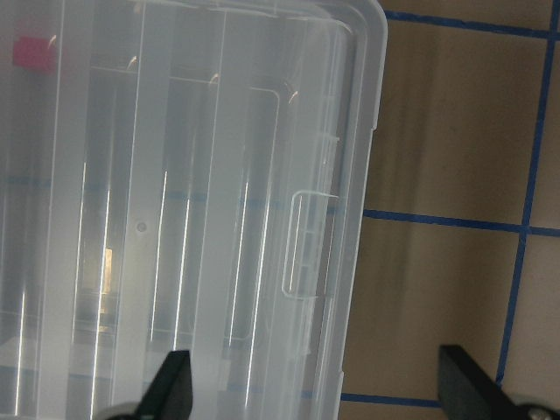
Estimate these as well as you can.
Guess how far the point at [428, 407] is from the lens. A rough figure will do. Say it as you would aloud. Fifty-three centimetres
Tell me the distance from the camera to the point at [445, 26]. A rough figure will do. Say it as you would aloud. Forty-eight centimetres
How far away from the viewer does the point at [485, 247] sit? A rough figure will do. Say it as you would aloud. Fifty-one centimetres
In this image, is the point at [473, 288] over 20 centimetres away from the camera? Write 1 for yes and 0 for no. 1
